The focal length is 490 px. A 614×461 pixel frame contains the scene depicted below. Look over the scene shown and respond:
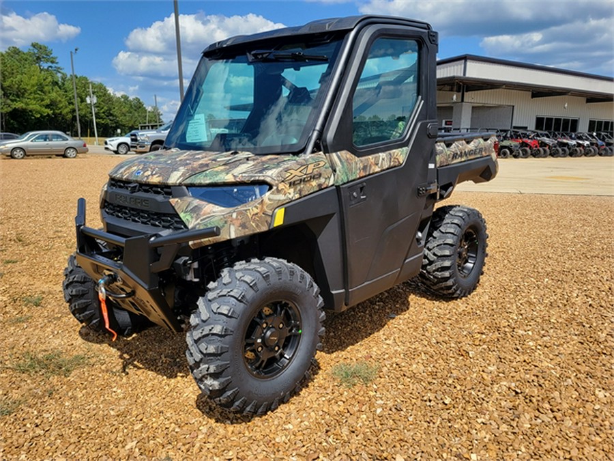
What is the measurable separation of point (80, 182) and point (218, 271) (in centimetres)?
1408

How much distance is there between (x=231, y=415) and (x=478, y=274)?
10.6ft

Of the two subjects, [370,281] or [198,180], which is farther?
[370,281]

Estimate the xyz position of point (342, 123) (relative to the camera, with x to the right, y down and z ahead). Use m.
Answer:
(0.24, -0.72, 3.28)

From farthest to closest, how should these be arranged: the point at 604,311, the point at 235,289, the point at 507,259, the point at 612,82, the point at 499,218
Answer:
1. the point at 612,82
2. the point at 499,218
3. the point at 507,259
4. the point at 604,311
5. the point at 235,289

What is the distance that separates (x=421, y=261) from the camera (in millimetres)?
4422

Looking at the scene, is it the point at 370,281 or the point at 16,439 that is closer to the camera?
the point at 16,439

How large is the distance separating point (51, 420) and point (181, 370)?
2.98ft

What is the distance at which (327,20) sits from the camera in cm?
353

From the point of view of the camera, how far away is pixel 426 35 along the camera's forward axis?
3965 millimetres

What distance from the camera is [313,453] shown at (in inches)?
109

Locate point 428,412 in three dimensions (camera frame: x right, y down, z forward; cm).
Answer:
(78, 117, 311)

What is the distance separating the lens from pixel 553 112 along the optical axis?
134ft

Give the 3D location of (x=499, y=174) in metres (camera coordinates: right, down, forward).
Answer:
(7.80, -2.26, 19.62)

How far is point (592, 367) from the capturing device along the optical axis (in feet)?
12.0

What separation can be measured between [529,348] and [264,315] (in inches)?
89.4

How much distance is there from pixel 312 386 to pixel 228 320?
100cm

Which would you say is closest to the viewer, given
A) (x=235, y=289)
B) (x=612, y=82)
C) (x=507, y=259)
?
(x=235, y=289)

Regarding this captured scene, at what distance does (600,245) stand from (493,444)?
18.3 feet

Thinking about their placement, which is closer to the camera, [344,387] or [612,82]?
[344,387]

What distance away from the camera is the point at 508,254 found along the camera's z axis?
22.1ft

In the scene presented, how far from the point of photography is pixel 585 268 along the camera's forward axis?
19.7ft

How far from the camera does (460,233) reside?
4820 millimetres
